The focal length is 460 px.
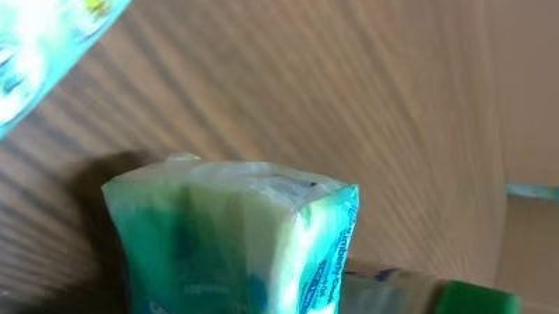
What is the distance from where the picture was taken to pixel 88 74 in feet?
0.348

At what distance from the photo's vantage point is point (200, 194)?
88 mm

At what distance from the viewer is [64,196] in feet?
0.335

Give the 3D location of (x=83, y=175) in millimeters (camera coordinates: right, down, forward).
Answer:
(-46, 4, 106)

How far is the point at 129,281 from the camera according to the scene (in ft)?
0.360

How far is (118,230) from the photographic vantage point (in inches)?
4.13

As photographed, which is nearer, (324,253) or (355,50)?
(324,253)

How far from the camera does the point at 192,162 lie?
105 mm

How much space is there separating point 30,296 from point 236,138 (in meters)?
0.078

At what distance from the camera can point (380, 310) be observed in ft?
0.485

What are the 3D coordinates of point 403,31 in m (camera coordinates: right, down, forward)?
(0.077, -0.078, 0.286)

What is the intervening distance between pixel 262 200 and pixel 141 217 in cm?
3.2

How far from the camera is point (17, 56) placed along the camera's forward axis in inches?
2.63

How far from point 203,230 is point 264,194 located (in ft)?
0.055

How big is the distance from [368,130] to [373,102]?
0.016 metres

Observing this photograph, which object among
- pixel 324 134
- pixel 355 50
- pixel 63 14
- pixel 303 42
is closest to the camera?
pixel 63 14

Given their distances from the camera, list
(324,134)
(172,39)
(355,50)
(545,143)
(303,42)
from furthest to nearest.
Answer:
(545,143) > (355,50) > (324,134) > (303,42) > (172,39)

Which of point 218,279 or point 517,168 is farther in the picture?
point 517,168

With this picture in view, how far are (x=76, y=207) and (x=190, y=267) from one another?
1.28 inches

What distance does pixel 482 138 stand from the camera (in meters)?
0.565

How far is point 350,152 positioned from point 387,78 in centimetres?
6.4

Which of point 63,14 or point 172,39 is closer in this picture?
point 63,14

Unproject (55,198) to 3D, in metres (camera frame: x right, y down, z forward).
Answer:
(-0.050, 0.009, 0.100)
